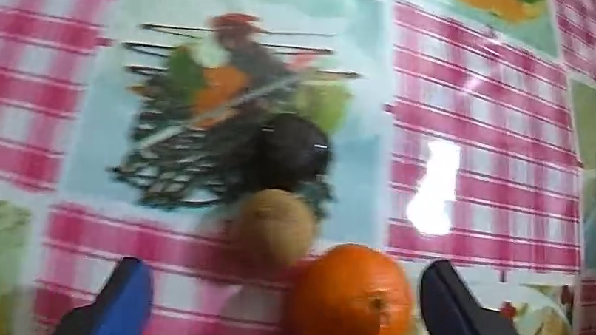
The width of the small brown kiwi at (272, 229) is 3 cm.
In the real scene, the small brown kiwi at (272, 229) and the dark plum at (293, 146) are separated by 3 cm, point to point.
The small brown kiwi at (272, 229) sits 14 cm from the camera.
